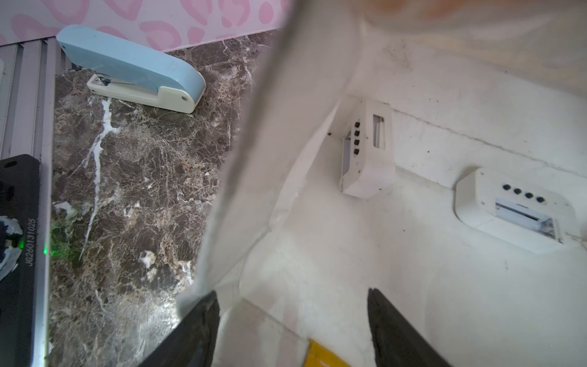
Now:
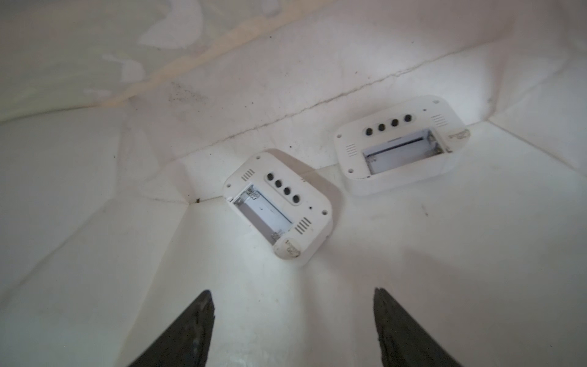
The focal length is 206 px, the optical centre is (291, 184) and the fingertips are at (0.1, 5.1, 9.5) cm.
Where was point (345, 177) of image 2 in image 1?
[468, 203]
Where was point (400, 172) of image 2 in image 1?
[515, 230]
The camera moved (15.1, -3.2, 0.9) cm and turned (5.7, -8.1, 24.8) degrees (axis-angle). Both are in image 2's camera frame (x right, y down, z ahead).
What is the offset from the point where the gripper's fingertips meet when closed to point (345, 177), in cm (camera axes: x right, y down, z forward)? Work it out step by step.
Same point in image 1: (468, 203)
Lens distortion: small
Corrected for the turn = (468, 203) rotated by (-5.7, 8.1, -24.8) degrees = (519, 133)
Parallax in x = 519 - 345 = 174 px
Pixels from centre = 519 - 291 = 228 px
Depth = (focal length · move right - pixels from centre · move ahead) / parallax = (206 · 15.1 - 228 · 0.9) / 174 = (3110.6 - 205.2) / 174 = 2905.4 / 174 = 16.7 cm
Right of the camera = (x - centre x) · depth / focal length = (345 - 291) · 16.7 / 206 = 4.4 cm
Down from the camera = (y - centre y) · depth / focal length = (177 - 184) · 16.7 / 206 = -0.6 cm
Offset = (right, down, depth) - fingertips = (4.4, -0.6, 16.7) - (0.1, 5.1, 9.5) = (4.3, -5.7, 7.2) cm
If I closed now, would that point be between the fingertips? no
